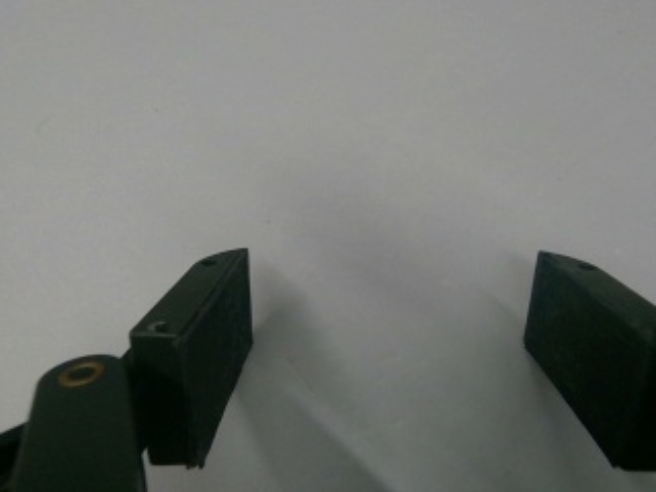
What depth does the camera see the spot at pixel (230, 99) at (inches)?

5.9 in

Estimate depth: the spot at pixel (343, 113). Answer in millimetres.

143 mm

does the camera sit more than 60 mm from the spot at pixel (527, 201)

Yes

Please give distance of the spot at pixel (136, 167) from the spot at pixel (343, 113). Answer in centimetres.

6.5 cm

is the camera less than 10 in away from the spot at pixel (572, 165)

Yes

